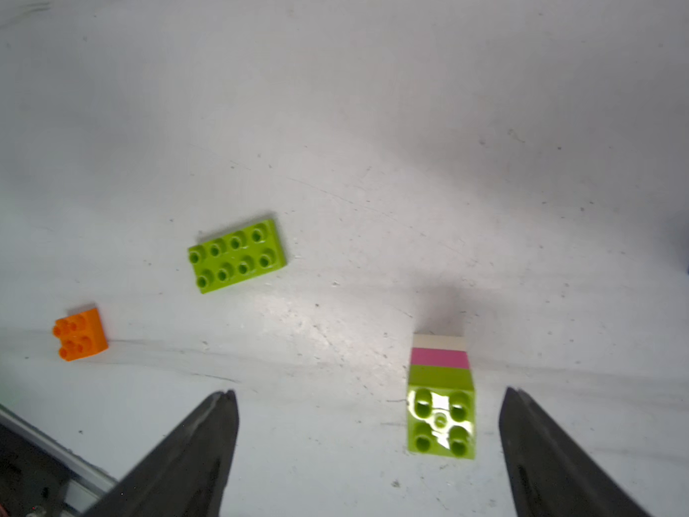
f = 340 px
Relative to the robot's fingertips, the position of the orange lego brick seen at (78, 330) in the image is higher.
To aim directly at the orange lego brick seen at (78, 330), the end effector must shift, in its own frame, down.
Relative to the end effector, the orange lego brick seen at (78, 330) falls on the left.
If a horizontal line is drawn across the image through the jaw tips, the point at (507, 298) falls above it.
